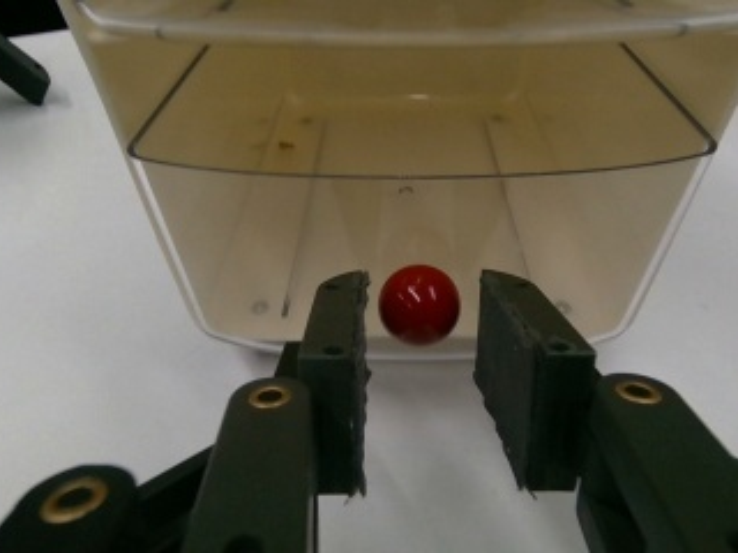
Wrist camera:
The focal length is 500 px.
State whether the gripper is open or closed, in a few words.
The gripper is open.

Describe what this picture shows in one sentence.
A shiny red ball-shaped object is seen between the two dark jaws of a gripper, with a cream-coloured plastic bin behind it on a white surface.

Check whether the distance from the camera to the spot located at column 418, row 307 exceeds 20 centimeters. Yes or no?
no

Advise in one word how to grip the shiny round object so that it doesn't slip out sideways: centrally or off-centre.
Centrally

i need the depth for the surface at column 538, row 524
Answer in centimeters.
12.6 centimeters

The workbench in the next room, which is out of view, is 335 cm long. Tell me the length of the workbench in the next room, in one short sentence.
The workbench in the next room is 335 cm long.

I want to know how far the surface at column 727, row 185 is from the spot located at column 418, row 307. Answer in centimeters.
21.5 centimeters

